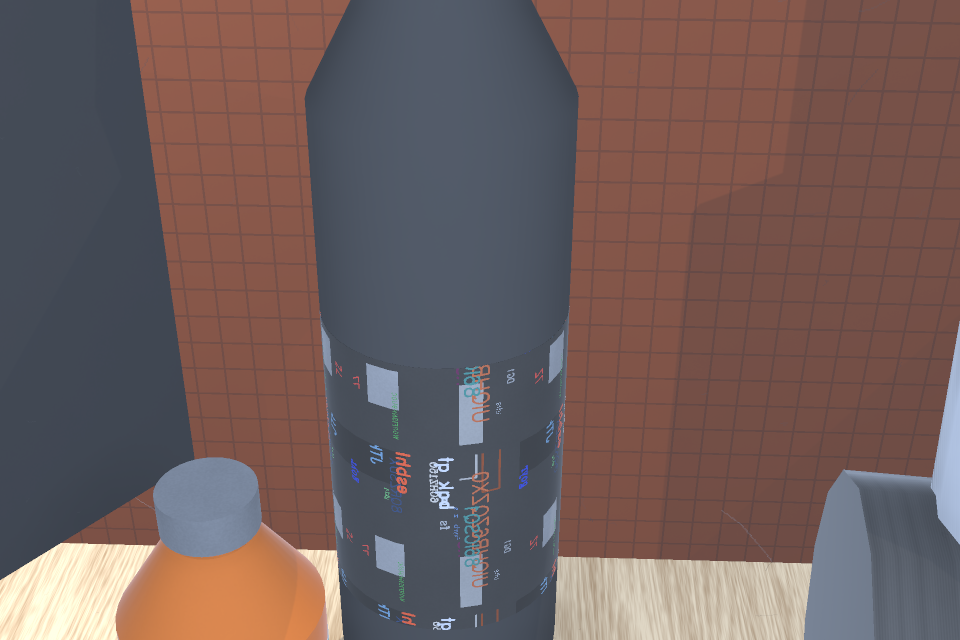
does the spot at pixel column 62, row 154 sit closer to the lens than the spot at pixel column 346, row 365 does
yes

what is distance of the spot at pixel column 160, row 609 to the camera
about 364 millimeters

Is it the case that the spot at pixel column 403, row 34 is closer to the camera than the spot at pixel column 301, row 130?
yes

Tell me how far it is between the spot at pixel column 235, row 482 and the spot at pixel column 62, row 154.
about 107 millimeters

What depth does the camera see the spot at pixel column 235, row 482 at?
about 367 millimeters

